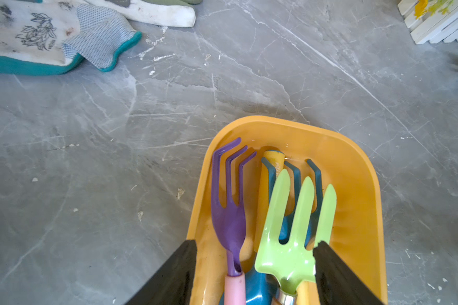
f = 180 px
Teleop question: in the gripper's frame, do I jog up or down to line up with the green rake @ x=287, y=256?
Down
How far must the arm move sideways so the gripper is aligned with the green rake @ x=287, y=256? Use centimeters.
Right 3.4 centimeters
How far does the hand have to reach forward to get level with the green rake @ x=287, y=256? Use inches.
Roughly 1.6 inches
